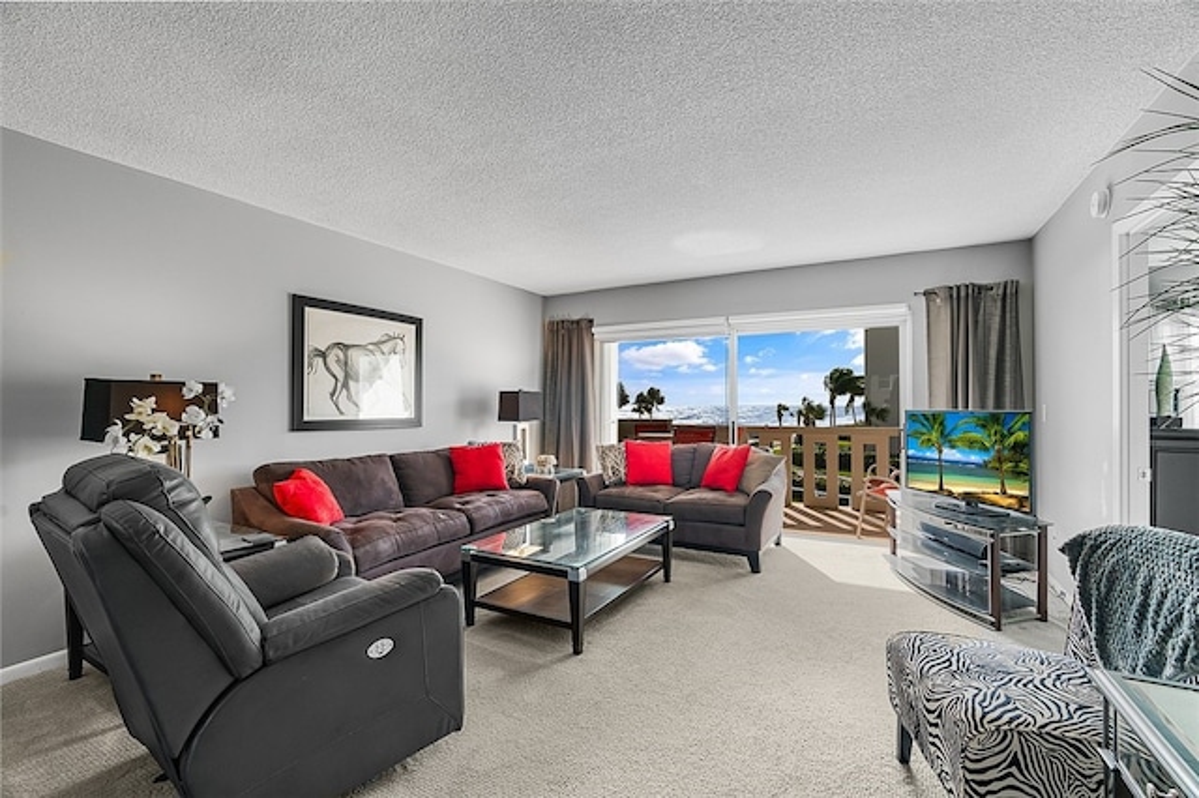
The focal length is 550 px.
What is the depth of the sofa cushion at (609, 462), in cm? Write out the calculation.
Opposite edges: (611, 443), (611, 486)
Actual size ~ 38.7 cm
Size in pixels = 486 - 443 = 43 px
Depth = focal length * actual size / size in pixels = 550 * 38.7 / 43 = 495.0 cm
